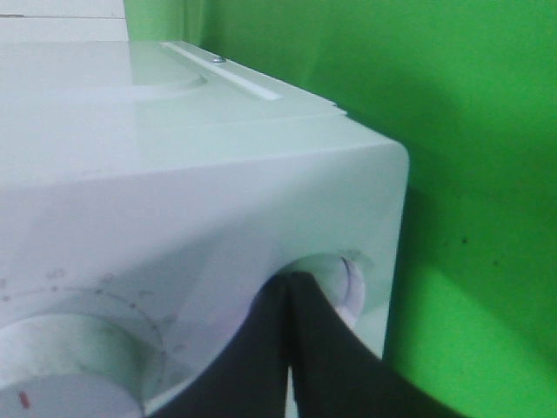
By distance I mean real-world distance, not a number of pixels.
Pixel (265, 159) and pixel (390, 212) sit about 43mm from each other.
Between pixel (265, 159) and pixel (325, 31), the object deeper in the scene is pixel (325, 31).
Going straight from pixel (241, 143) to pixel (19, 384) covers 66mm.
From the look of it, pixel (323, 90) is 174mm from the camera.
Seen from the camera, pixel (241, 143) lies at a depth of 107mm.
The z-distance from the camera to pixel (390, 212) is 122mm.
